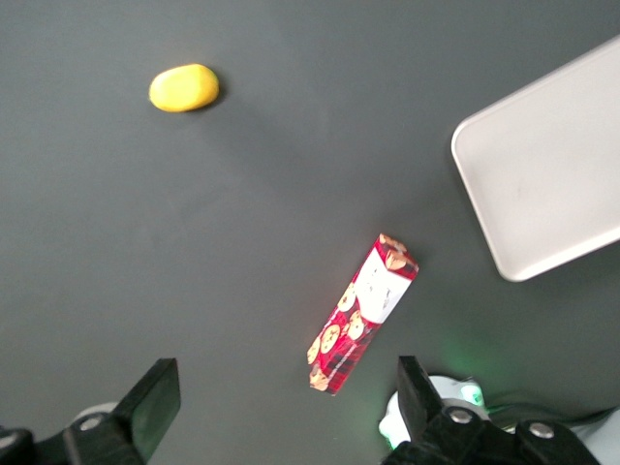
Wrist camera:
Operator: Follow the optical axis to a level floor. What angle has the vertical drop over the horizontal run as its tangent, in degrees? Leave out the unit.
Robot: 69
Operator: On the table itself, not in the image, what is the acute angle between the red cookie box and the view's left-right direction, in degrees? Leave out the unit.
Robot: 63
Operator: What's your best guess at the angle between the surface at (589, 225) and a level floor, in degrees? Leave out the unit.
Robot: 1
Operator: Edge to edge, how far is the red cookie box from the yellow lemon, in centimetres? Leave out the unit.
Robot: 28
